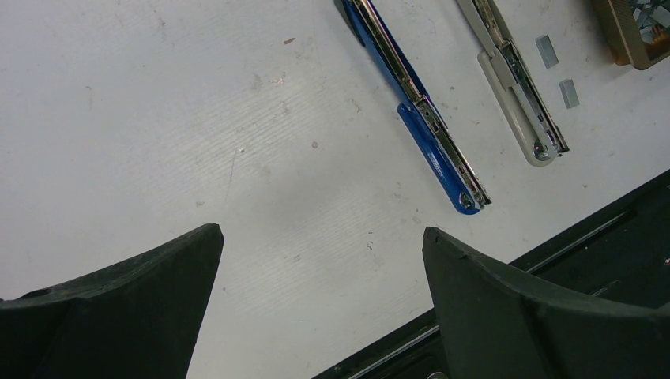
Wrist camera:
camera depth of pixel column 197, row 133 (inches): 14
pixel column 241, row 354 depth (from camera) (inches): 15
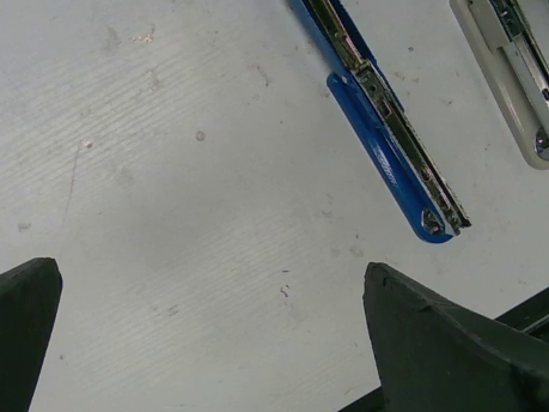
camera depth of pixel column 480, row 4 (inches): 15
pixel column 127, row 311 depth (from camera) (inches): 14
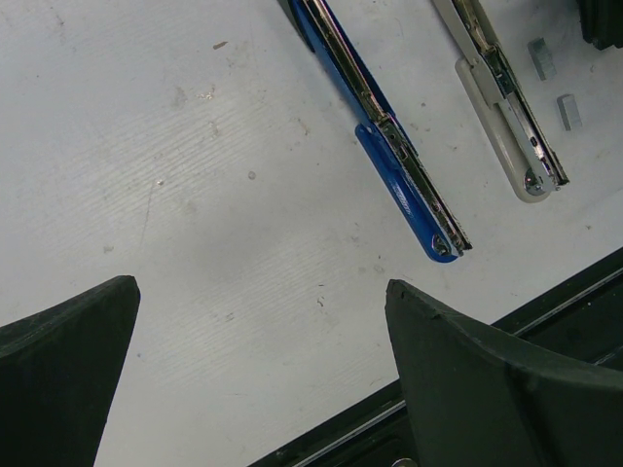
camera depth of pixel column 415, row 169 (inches): 14
pixel column 63, row 252 depth (from camera) (inches): 13
